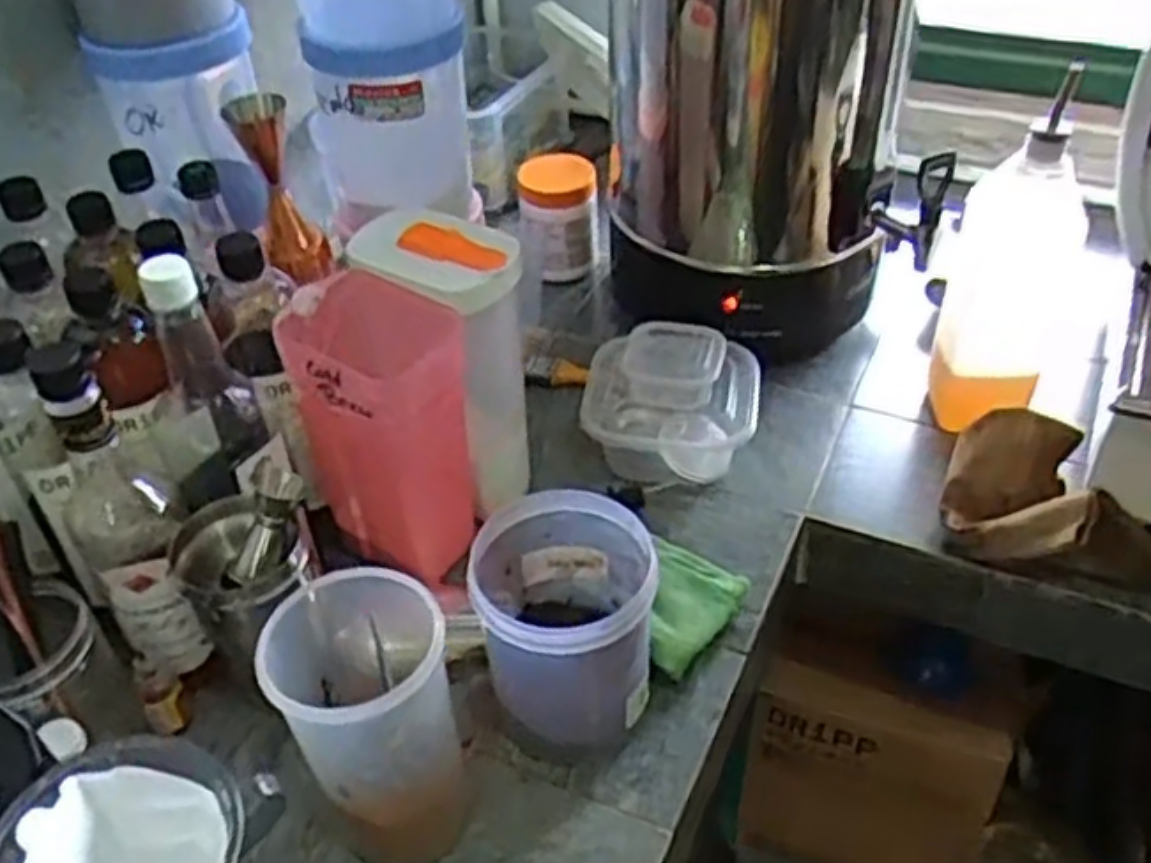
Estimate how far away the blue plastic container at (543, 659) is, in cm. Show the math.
Endpoints: (565, 488), (565, 756)
Physical size ≈ 17.9 cm
Size in the image = 756 − 488 = 268 px
Focal length ≈ 1050 px
Depth = focal length × physical size / size in the image = 1050 × 17.9 / 268 = 70.1 cm
